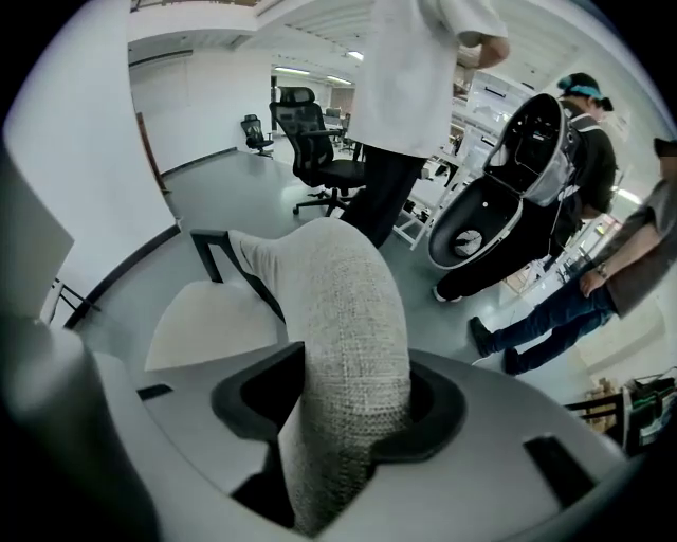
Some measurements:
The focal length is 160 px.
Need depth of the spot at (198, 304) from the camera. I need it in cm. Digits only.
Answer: 31.1
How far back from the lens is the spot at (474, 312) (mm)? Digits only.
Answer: 1034
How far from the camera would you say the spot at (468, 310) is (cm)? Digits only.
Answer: 104.3
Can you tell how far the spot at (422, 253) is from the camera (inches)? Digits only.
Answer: 53.6
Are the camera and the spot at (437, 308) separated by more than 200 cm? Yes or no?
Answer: no
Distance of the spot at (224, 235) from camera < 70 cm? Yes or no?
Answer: yes
